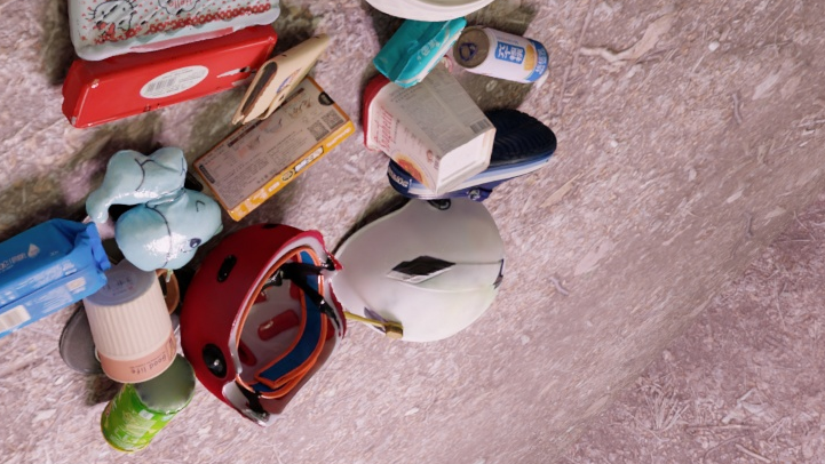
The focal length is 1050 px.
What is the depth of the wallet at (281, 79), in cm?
100.4
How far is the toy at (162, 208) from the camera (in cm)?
102.0
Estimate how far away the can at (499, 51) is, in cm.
121.6
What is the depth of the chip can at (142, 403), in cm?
120.1
